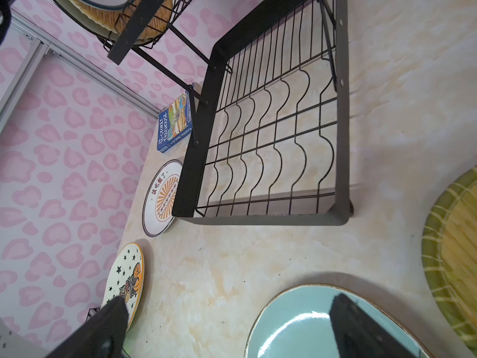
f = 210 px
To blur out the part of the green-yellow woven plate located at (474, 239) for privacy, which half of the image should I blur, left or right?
right

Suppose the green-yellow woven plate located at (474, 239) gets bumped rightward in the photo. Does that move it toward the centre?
no

